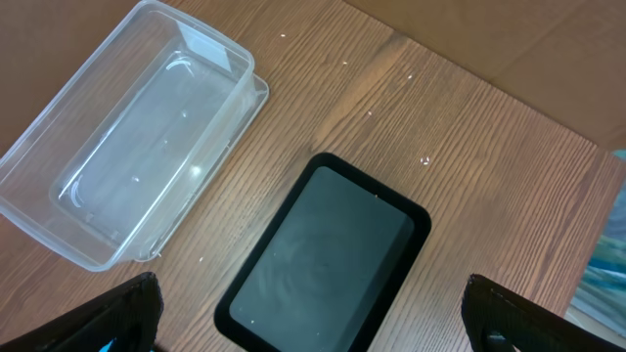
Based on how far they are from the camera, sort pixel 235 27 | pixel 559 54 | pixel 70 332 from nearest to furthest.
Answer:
pixel 70 332 → pixel 559 54 → pixel 235 27

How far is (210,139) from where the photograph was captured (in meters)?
0.410

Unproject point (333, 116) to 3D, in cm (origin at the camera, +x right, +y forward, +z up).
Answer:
(3.5, 49.4, 9.0)

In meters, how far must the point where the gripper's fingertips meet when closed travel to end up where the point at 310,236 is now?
0.360

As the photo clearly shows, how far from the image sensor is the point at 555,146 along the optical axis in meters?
0.486

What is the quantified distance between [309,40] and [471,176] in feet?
1.101

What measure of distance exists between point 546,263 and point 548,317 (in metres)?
0.485

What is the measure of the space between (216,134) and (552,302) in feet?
1.686

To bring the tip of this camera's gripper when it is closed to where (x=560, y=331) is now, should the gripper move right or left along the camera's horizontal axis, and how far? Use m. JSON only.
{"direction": "right", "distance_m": 0.049}

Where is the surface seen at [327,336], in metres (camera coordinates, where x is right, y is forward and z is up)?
(0.023, 0.422, -0.217)

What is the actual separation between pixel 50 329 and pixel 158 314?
0.038 metres

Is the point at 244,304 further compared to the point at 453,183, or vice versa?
the point at 453,183

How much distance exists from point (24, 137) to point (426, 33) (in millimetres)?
567

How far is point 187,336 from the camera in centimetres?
42.3

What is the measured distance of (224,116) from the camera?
412 millimetres

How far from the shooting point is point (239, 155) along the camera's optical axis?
479 millimetres

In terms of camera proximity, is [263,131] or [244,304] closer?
[244,304]

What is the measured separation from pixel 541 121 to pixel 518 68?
4.01 inches

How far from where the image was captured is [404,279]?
1.437 feet

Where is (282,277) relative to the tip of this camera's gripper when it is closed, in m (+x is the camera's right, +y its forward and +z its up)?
(-0.039, 0.344, -0.107)

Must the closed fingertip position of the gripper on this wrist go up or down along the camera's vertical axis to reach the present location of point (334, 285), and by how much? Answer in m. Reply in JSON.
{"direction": "down", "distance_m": 0.117}

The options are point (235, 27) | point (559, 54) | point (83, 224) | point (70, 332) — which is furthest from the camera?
point (235, 27)

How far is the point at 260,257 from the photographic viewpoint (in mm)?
445

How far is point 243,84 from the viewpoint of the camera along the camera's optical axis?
400 millimetres

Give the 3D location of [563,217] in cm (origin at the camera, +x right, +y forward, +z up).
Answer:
(37.2, 46.1, -6.3)

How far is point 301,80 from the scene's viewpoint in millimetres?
508

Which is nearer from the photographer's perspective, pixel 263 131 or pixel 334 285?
pixel 334 285
